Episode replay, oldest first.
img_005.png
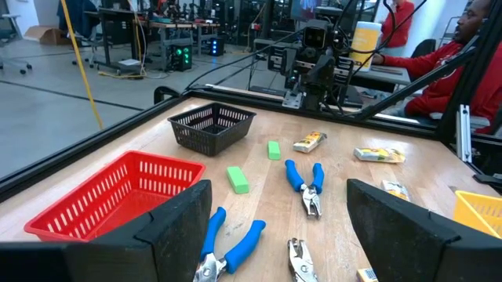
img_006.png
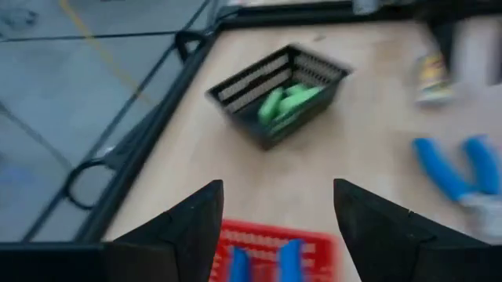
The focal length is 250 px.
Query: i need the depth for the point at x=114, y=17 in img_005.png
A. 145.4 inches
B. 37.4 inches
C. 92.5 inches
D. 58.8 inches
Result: A.
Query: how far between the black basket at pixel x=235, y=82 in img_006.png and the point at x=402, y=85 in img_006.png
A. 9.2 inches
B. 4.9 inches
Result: A.
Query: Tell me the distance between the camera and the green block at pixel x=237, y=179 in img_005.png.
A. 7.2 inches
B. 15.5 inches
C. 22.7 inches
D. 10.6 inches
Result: B.
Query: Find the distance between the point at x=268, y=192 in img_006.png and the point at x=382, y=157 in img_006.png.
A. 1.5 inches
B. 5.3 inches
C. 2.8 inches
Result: B.
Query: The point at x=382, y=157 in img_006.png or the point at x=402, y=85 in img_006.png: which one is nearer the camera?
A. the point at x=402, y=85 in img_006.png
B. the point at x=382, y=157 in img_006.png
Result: B.
